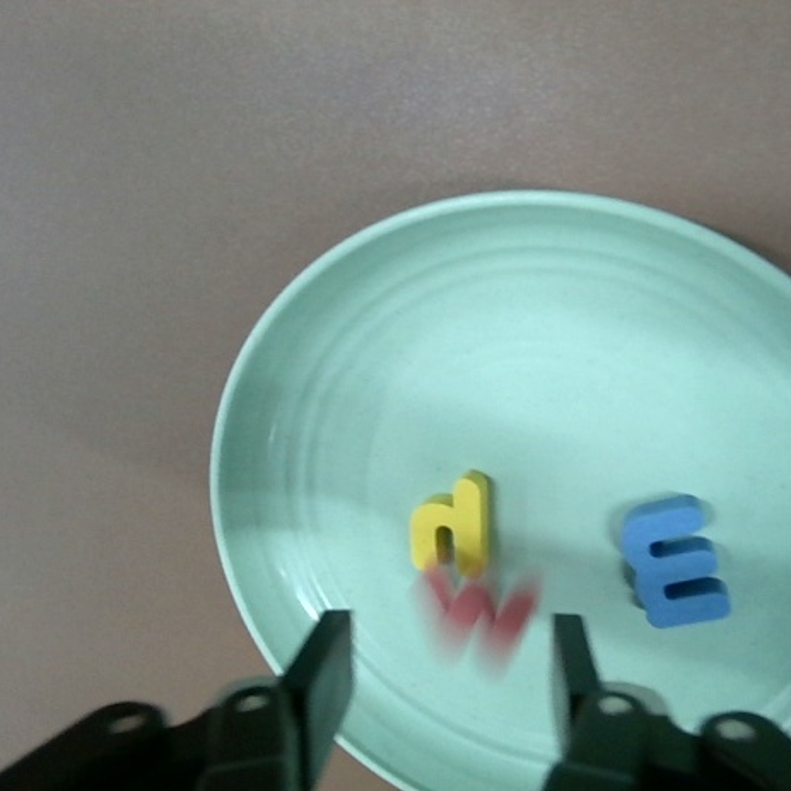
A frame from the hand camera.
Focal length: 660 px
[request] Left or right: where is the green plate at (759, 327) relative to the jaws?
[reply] Right.
